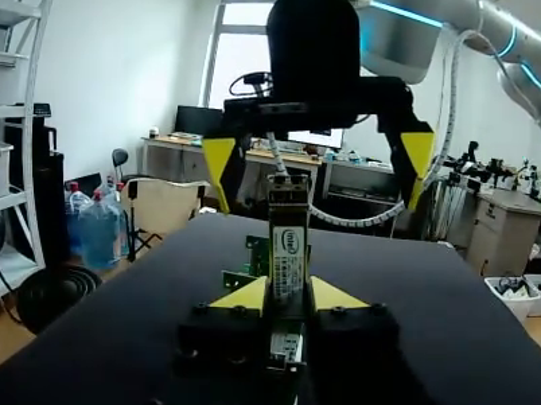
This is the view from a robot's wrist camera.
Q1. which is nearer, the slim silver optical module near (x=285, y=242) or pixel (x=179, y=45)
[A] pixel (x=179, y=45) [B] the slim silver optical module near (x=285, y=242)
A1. B

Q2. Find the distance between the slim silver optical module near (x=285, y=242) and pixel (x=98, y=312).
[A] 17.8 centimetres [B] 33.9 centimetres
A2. B

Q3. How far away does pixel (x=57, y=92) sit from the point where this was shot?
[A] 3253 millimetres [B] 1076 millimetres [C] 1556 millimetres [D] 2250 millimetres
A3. C

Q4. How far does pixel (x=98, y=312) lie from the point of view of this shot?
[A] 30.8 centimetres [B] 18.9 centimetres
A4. A

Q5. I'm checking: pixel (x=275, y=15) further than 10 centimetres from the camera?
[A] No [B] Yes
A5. B

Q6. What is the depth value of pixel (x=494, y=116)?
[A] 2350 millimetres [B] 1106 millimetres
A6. A

